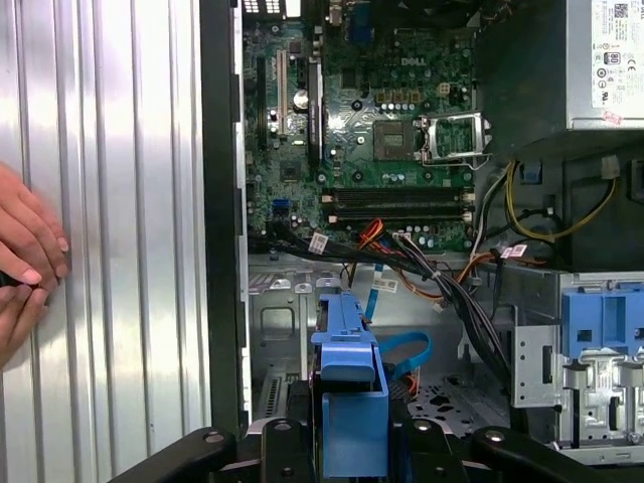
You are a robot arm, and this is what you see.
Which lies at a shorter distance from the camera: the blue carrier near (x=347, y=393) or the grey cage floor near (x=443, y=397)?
Pretty sure it's the blue carrier.
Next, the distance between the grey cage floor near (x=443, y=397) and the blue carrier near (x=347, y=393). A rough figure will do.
325 millimeters or so.
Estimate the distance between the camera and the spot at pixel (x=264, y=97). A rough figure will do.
Its depth is about 409 millimeters.
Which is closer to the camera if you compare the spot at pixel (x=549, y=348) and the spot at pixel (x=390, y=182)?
the spot at pixel (x=549, y=348)
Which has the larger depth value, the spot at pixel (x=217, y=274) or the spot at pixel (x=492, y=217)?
The spot at pixel (x=492, y=217) is more distant.
